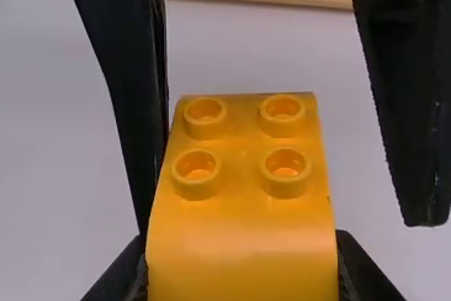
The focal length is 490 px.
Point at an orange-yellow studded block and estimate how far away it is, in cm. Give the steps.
Location: (242, 288)
Endpoints: (147, 232), (334, 228)
Apparent size = √((334 − 147)² + (232 − 228)²) = 187 px
Physical size ≈ 3.1 cm
Depth = focal length × physical size ÷ apparent size = 490 × 3.1 ÷ 187 = 8.1 cm
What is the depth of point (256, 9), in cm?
48.9
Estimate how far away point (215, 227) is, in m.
0.08
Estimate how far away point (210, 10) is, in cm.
48.0
